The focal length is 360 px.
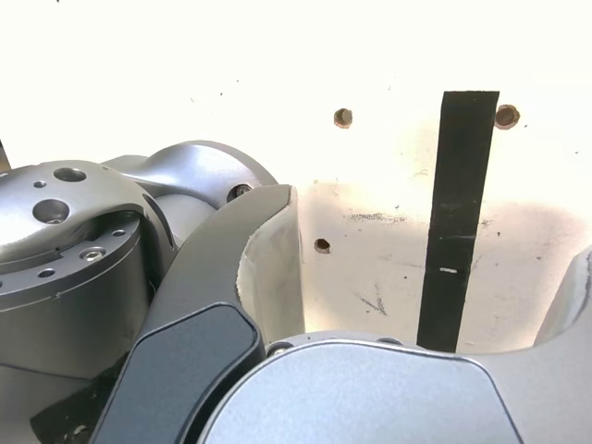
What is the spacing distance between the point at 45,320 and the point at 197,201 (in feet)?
0.312

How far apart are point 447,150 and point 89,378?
153 millimetres

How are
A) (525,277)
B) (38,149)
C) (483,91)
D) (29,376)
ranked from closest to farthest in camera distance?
(29,376)
(483,91)
(525,277)
(38,149)

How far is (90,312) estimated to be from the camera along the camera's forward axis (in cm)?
9.4

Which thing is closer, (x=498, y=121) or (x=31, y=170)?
(x=31, y=170)

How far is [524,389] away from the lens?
0.054m

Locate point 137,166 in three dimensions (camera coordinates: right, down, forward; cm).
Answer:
(-8.5, -3.1, 19.6)

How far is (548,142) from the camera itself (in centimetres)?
14.0

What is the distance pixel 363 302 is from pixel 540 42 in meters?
0.139

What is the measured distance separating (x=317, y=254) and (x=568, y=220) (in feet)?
0.372

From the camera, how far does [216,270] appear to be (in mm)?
82

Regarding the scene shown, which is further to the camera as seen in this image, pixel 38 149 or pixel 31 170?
pixel 38 149

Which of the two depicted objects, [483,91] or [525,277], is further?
[525,277]

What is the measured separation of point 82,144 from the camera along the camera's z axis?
222 millimetres

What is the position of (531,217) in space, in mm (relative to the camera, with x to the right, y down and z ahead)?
(102, -2, 153)

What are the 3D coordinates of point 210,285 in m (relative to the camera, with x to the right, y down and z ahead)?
(-0.018, 0.014, 0.079)

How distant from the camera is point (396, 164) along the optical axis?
6.41 inches

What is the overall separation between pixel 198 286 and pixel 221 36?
0.133 m

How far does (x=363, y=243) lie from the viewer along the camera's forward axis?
18.5cm

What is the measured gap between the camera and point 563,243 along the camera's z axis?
15.3cm

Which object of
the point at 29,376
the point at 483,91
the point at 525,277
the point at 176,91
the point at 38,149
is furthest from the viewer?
the point at 38,149

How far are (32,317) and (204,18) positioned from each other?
0.143 metres

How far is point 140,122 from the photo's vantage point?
201 mm
